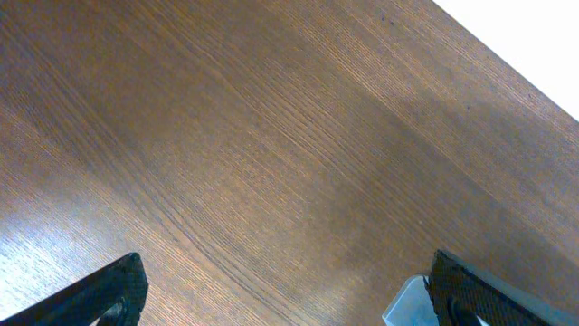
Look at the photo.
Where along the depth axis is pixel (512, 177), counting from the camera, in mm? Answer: Roughly 356 mm.
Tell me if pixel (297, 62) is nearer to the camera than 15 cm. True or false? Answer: False.
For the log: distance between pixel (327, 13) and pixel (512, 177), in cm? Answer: Somewhere around 30.2 cm.
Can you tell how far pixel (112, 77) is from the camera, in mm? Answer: Maybe 333 mm.
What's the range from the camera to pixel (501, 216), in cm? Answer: About 35.2 cm.
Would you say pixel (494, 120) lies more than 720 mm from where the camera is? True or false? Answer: False.
